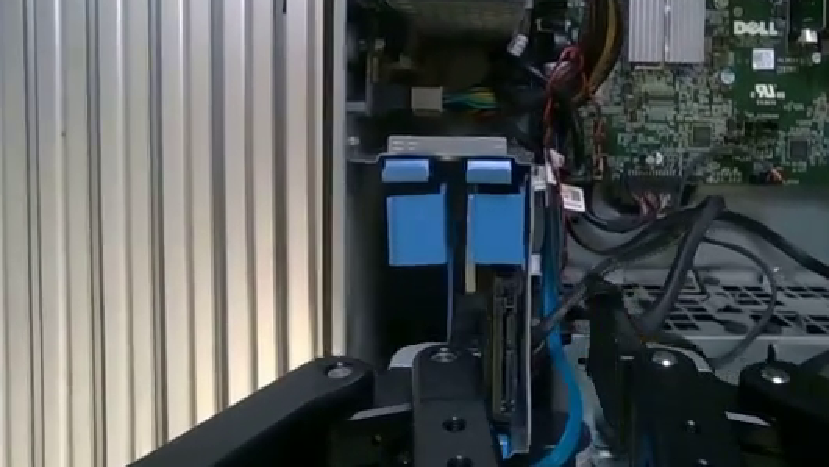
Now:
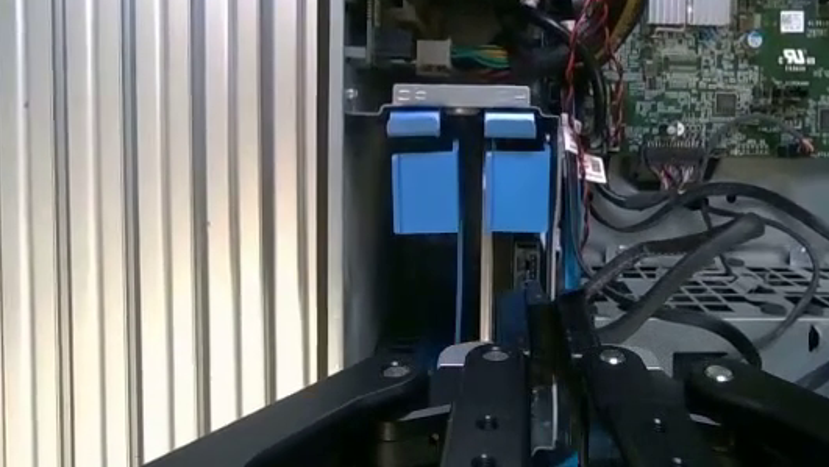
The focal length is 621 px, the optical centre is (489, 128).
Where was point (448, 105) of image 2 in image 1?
[436, 154]
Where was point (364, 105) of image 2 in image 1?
[364, 150]
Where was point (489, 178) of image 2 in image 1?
[471, 217]
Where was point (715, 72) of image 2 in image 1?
[692, 106]
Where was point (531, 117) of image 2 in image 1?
[508, 165]
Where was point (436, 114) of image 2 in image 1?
[425, 162]
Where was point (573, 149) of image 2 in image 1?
[554, 181]
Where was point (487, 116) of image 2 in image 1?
[470, 164]
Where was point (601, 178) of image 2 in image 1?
[581, 207]
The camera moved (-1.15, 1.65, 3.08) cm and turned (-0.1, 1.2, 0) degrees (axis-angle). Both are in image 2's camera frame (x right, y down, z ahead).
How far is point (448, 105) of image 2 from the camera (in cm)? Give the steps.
Same point in image 1: (436, 154)
Lens distortion: small
With the camera's turn undone = (436, 154) rotated by (0.1, -1.2, 0) degrees = (423, 153)
Disparity in y = 153 − 105 = 48 px
Pixels from centre = 153 − 128 = 25 px
Depth = (focal length × move down − pixels from centre × move ahead) / disparity = (621 × 1.65 − 25 × 3.08) / 48 = (1024.65 − 77) / 48 = 947.65 / 48 = 19.7 cm
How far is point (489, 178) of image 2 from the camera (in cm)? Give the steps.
Same point in image 1: (471, 217)
Lens distortion: small
With the camera's turn undone = (471, 217) rotated by (0.1, -1.2, 0) degrees = (458, 216)
Disparity in y = 216 − 178 = 38 px
Pixels from centre = 216 − 128 = 88 px
Depth = (focal length × move down − pixels from centre × move ahead) / disparity = (621 × 1.65 − 88 × 3.08) / 38 = (1024.65 − 271.04) / 38 = 753.61 / 38 = 19.8 cm
